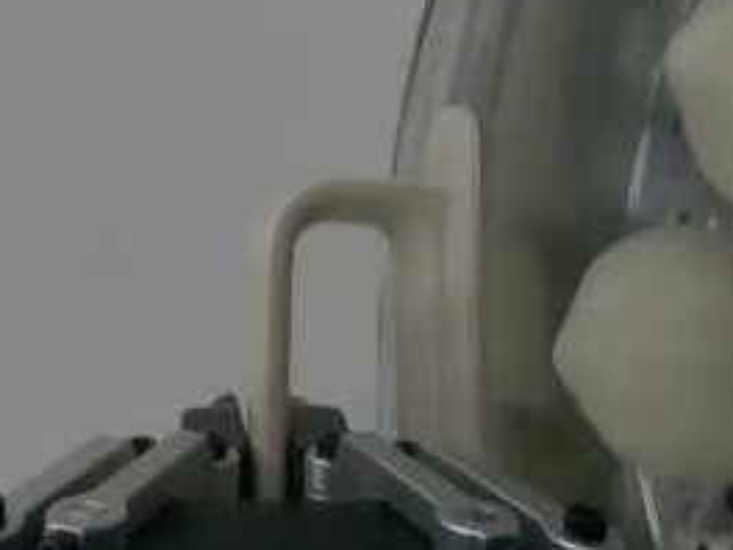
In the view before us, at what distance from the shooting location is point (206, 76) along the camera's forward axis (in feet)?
1.557

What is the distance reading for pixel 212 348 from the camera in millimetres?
477

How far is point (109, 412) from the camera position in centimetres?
45.8

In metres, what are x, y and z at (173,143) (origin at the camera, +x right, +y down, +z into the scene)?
(-0.103, -0.070, 0.474)

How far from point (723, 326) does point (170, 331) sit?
11.31 inches

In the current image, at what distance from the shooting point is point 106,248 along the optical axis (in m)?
0.466

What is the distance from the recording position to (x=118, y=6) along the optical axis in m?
0.464

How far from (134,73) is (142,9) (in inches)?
1.37

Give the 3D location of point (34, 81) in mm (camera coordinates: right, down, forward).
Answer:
(-175, -101, 457)

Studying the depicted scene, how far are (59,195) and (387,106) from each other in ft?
0.597

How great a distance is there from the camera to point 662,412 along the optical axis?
0.269 meters

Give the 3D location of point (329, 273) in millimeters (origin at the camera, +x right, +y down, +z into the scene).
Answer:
(-22, -1, 501)

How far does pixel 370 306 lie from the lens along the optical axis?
50.7 cm

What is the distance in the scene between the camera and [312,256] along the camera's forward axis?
0.501 meters

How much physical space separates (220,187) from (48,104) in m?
0.102

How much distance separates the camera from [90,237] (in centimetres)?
46.4

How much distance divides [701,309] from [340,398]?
0.263m
